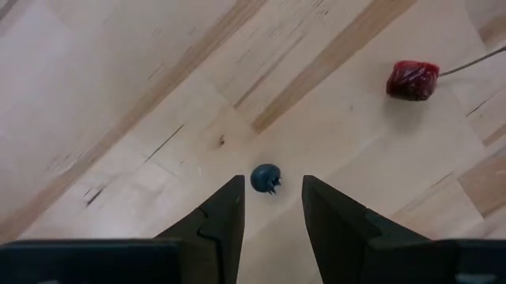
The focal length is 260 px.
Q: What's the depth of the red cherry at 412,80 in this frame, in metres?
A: Somewhere near 0.110 m.
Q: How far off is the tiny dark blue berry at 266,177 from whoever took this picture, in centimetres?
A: The tiny dark blue berry at 266,177 sits about 12.6 cm away.
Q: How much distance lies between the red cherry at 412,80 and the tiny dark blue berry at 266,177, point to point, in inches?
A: My estimate is 3.1 in.
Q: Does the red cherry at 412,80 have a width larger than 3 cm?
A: no
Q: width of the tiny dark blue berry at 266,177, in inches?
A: That'd be about 0.6 in.
